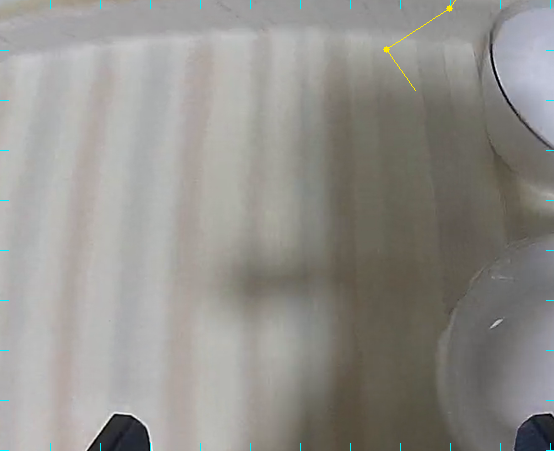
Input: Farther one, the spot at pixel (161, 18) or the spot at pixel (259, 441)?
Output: The spot at pixel (161, 18)
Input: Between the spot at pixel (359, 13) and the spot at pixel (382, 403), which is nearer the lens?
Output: The spot at pixel (382, 403)
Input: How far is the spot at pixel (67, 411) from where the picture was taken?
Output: Approximately 9.4in
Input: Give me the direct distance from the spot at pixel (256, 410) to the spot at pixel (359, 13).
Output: Approximately 9.0in
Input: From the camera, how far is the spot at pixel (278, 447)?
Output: Approximately 9.0in
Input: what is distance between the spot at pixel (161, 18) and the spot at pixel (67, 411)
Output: Approximately 9.1in
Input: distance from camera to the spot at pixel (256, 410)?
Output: Approximately 9.2in
